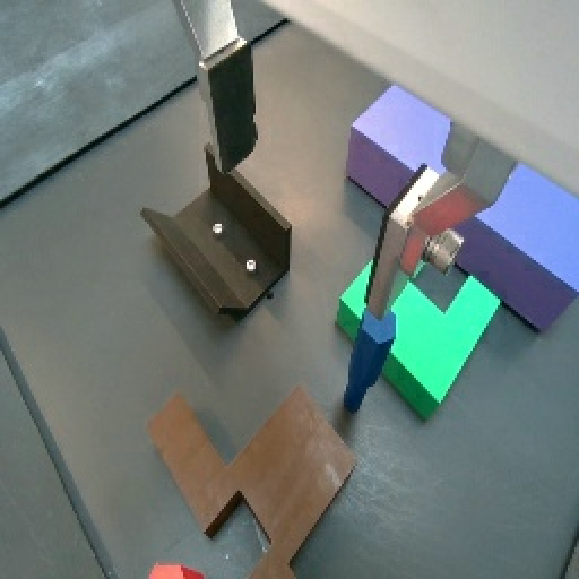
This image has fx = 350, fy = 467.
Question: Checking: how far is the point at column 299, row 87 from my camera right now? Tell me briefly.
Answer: 19.2 inches from the camera.

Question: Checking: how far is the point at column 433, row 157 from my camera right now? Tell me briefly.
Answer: 13.6 inches from the camera.

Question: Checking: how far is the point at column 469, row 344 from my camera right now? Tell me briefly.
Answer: 11.2 inches from the camera.

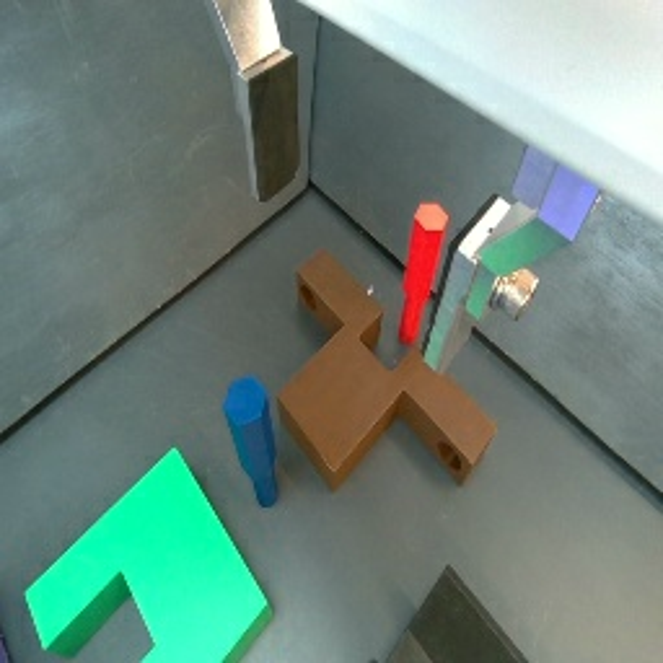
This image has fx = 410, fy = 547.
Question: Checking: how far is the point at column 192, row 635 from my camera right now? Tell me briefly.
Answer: 8.7 inches from the camera.

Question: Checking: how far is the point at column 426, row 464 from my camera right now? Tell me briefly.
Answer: 11.7 inches from the camera.

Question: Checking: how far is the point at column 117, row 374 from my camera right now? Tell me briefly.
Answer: 13.0 inches from the camera.

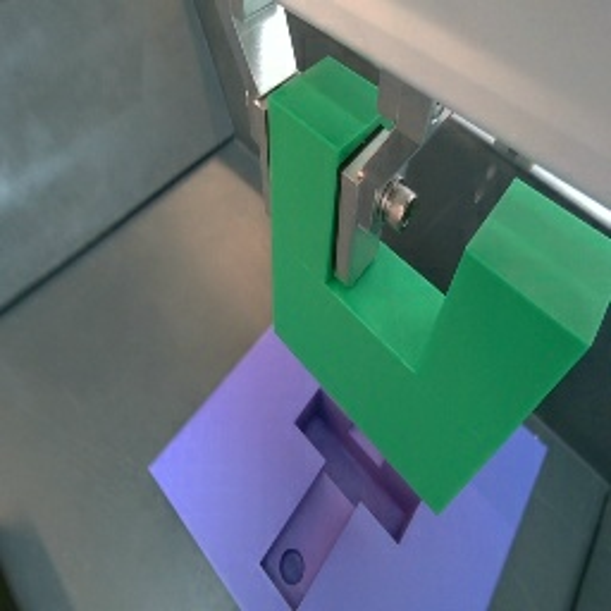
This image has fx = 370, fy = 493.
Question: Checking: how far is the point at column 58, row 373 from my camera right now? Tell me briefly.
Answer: 14.6 inches from the camera.

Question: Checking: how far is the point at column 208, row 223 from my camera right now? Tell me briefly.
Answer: 18.4 inches from the camera.

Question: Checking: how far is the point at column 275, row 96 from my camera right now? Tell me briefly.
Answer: 4.9 inches from the camera.

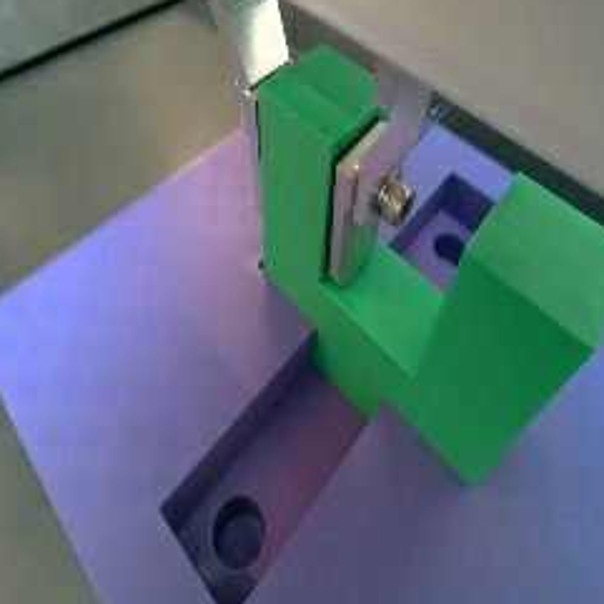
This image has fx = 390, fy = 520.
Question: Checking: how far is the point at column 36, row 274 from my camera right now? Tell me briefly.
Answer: 6.3 inches from the camera.

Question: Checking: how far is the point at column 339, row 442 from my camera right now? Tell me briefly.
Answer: 6.2 inches from the camera.

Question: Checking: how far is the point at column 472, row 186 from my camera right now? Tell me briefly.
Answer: 8.1 inches from the camera.

